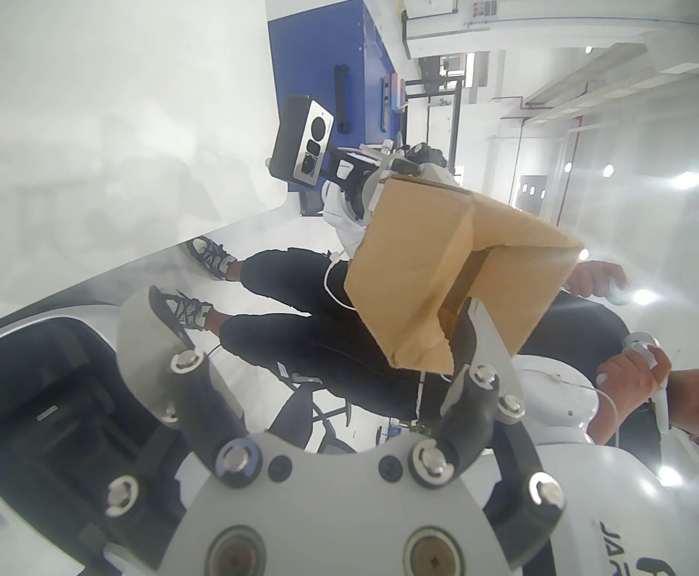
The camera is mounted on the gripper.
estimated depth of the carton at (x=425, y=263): 0.113m
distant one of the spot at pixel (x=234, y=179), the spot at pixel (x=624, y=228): the spot at pixel (x=624, y=228)
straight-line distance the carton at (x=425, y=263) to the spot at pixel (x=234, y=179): 0.428m
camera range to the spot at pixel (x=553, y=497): 0.058m
